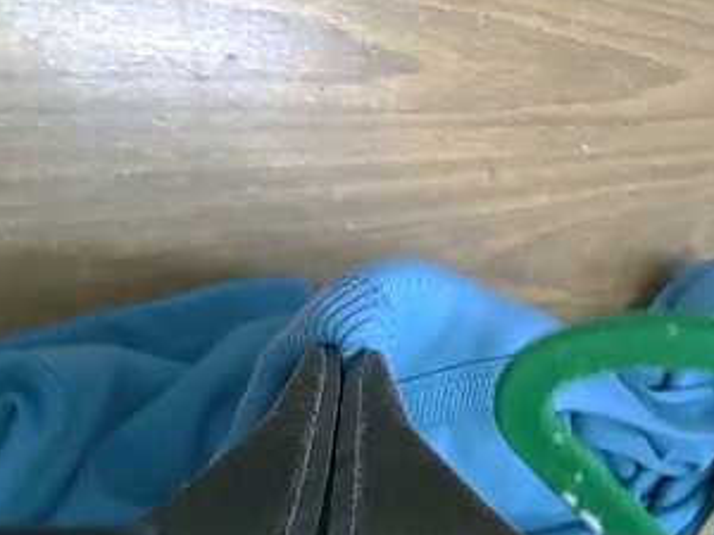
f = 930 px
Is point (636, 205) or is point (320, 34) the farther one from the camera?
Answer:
Point (636, 205).
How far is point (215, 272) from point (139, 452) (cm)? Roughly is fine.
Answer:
6 cm.
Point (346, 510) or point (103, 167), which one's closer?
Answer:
Point (346, 510).
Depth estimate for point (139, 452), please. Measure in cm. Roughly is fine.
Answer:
22 cm.
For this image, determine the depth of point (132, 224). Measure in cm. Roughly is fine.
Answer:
24 cm.
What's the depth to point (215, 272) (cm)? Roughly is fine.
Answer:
25 cm.
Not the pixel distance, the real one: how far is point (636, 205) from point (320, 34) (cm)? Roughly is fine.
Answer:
16 cm.
